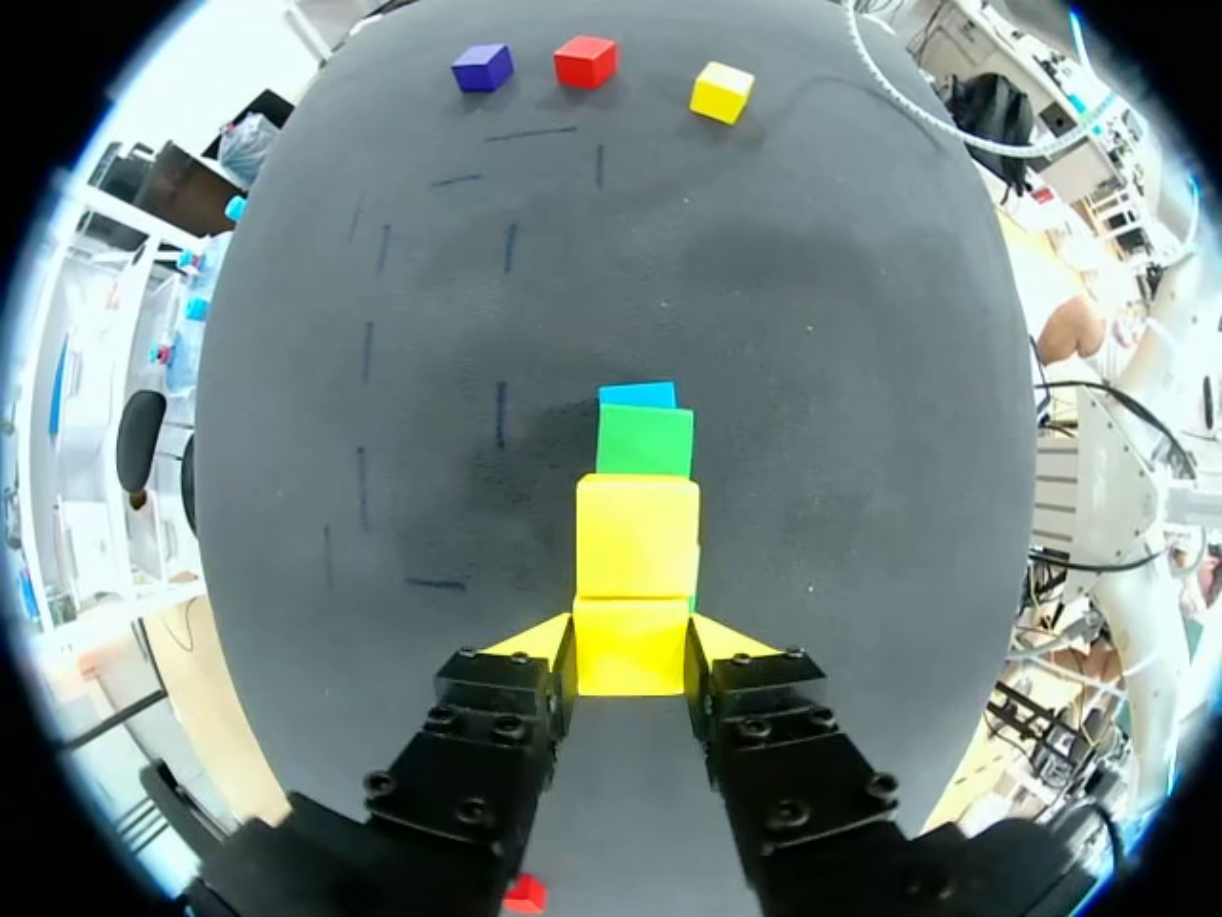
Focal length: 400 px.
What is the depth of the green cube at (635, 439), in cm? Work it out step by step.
Real size ≈ 3.0 cm
Endpoints: (599, 438), (692, 443)
Size in pixels = √((692 - 599)² + (443 - 438)²) = 93 px
Distance = focal length × real size / size in pixels = 400 × 3.0 / 93 = 12.9 cm
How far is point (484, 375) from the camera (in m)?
0.185
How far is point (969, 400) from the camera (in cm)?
19.0
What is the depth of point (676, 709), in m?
0.191
